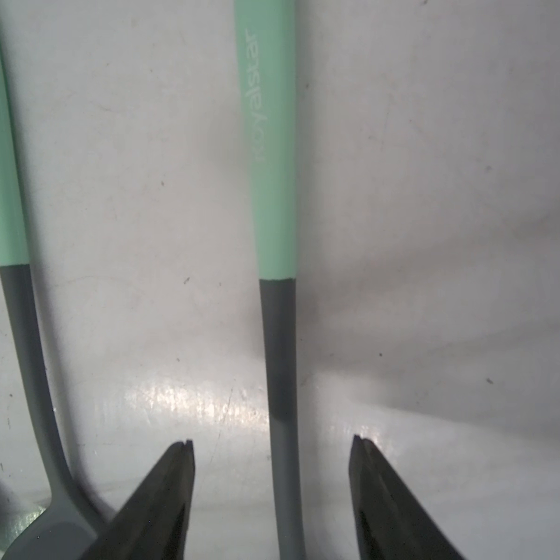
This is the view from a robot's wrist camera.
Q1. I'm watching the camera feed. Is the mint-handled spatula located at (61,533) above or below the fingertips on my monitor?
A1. below

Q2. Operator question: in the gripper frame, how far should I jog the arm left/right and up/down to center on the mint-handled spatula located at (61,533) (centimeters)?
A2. 10.9 centimeters to the left, 9.6 centimeters down

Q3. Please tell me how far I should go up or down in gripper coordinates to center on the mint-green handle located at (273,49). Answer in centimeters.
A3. 10.3 centimeters up

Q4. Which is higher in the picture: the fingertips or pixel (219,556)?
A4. the fingertips

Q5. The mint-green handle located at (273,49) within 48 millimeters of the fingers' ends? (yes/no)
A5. no

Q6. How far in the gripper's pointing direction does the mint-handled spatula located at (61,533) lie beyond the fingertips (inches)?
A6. around 1.1 inches

